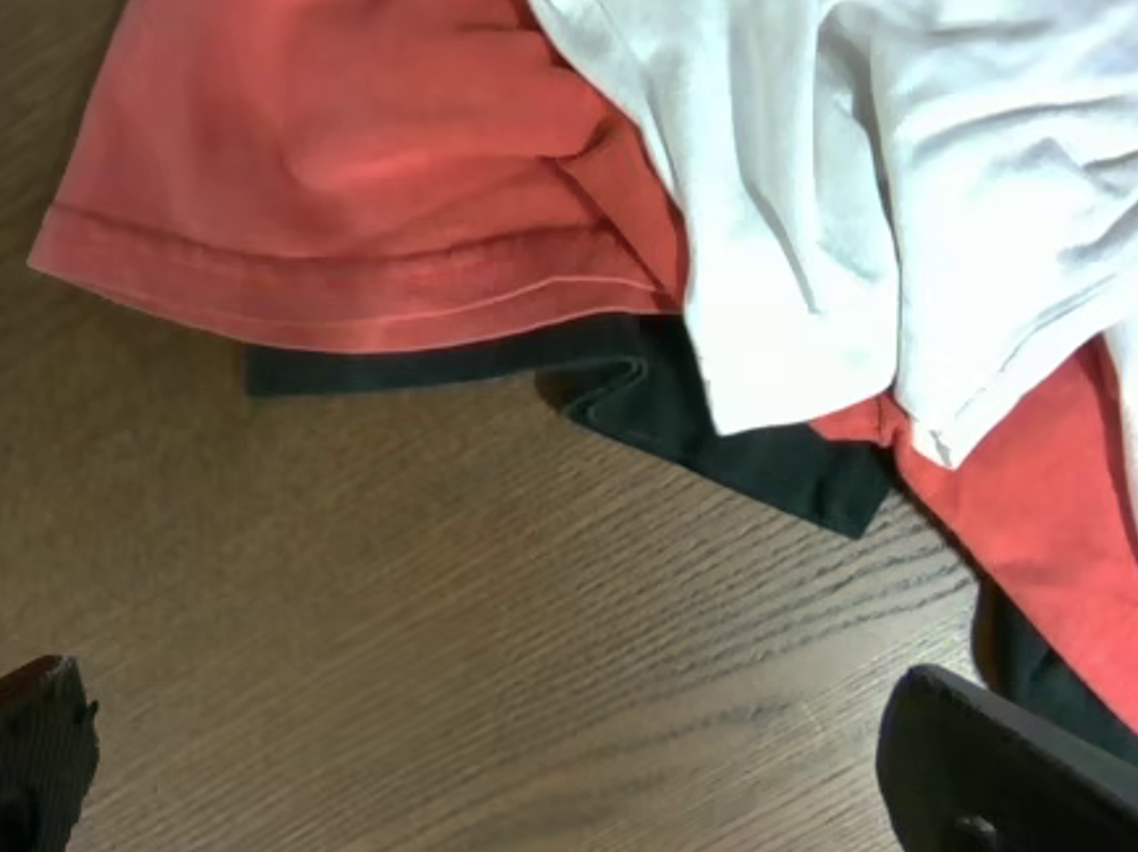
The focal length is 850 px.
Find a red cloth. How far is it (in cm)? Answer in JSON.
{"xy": [363, 184], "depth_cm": 19.6}
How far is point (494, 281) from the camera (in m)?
0.20
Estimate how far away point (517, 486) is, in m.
0.21
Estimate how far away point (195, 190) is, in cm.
19.9
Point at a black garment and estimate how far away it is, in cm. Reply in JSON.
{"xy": [625, 386], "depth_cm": 19.5}
